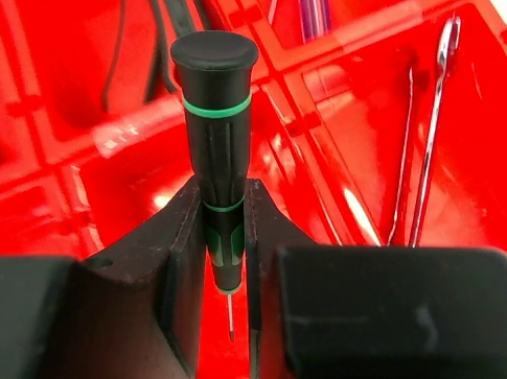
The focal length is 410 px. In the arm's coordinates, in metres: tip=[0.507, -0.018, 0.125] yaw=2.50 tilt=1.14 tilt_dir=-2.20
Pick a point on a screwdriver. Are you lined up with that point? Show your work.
Screwdriver: pixel (213, 61)
Going straight down, the gripper lands at: (224, 187)
Error right in the image ~ 0.002 m
Error up in the image ~ 0.017 m
Image right, in the arm's axes = (cos(yaw), sin(yaw)) = (cos(2.50), sin(2.50)) = (-0.801, 0.598)
Image up, in the arm's axes = (-sin(yaw), cos(yaw)) = (-0.598, -0.801)
Move = error right * image right + error up * image up = 0.002 * (-0.801, 0.598) + 0.017 * (-0.598, -0.801) = (-0.012, -0.012) m
Target = tip + move = (0.507, -0.018) + (-0.012, -0.012) = (0.495, -0.030) m
Distance to move = sqrt((-0.012)**2 + (-0.012)**2) = 0.017 m
Lined up (within 0.02 m)? 0.017 < 0.02, so yes
